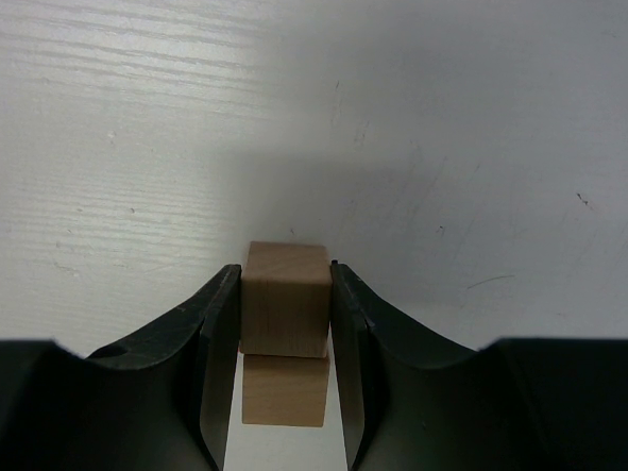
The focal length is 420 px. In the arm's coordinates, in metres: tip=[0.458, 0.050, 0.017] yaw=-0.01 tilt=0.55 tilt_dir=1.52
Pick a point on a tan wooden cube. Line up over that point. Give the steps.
Tan wooden cube: at (286, 282)
Going straight down, the gripper lands at: (284, 272)
Gap right in the image ~ 0.000 m
Gap up in the image ~ 0.005 m (measured in the arm's xy plane; from this camera angle, the point appears below the landing spot)
Image right, in the arm's axes = (cos(yaw), sin(yaw)) = (cos(-0.01), sin(-0.01)) = (1.000, -0.010)
Image up, in the arm's axes = (-sin(yaw), cos(yaw)) = (0.010, 1.000)
Move = gap right * image right + gap up * image up = 0.000 * (1.000, -0.010) + 0.005 * (0.010, 1.000) = (0.000, 0.005) m
Goal = tip + move = (0.458, 0.050) + (0.000, 0.005) = (0.458, 0.055) m
Distance to move = sqrt(0.000**2 + 0.005**2) = 0.005 m
Lined up already (within 0.02 m)? 0.005 < 0.02, so yes
